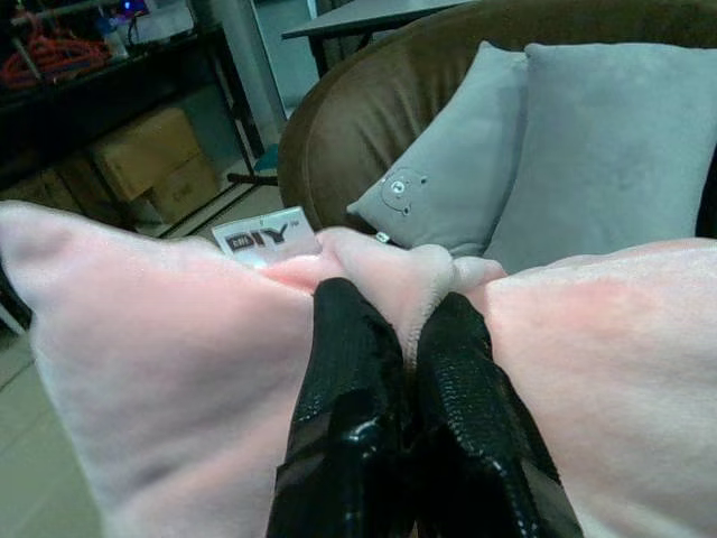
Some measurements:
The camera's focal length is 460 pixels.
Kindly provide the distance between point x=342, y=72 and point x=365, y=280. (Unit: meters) 0.920
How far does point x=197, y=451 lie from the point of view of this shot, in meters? 0.099
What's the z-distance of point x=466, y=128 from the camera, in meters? 0.753
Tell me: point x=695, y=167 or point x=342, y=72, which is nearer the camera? point x=695, y=167
